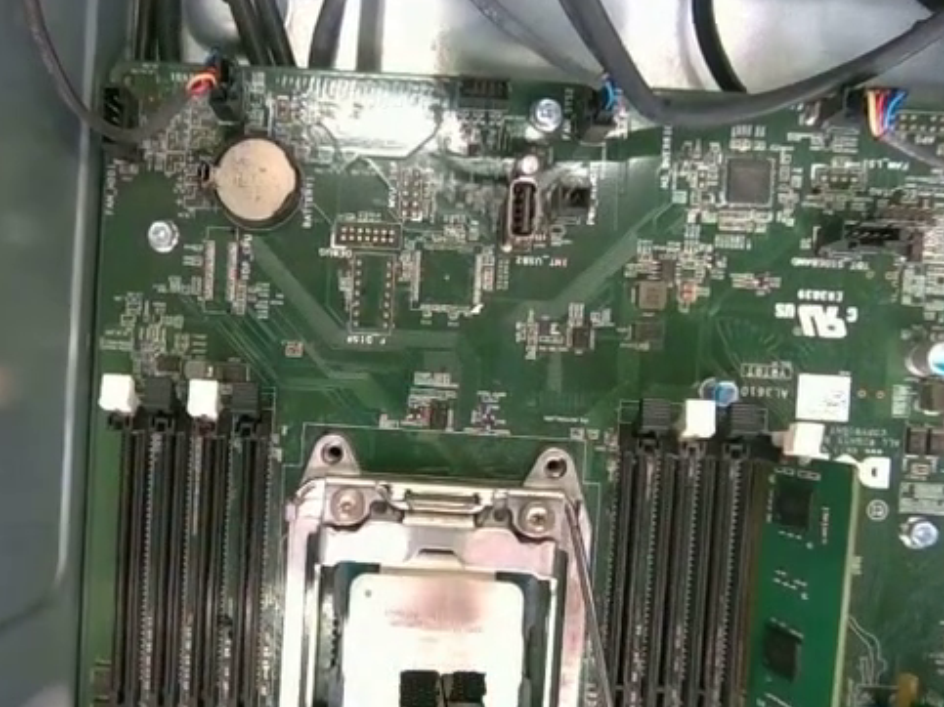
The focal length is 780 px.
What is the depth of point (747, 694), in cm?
18.7
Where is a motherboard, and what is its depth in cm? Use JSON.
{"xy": [448, 344], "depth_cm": 19.5}
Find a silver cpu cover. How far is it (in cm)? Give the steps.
Location: (438, 575)
Endpoints: (287, 601), (585, 611)
Apparent span = sqrt((585 - 287)**2 + (611 - 601)**2) = 298 px
Real span ~ 7.5 cm
Distance = focal length * real span / apparent span = 780 * 7.5 / 298 = 19.6 cm
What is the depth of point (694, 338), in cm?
19.4
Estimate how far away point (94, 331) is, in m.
0.20
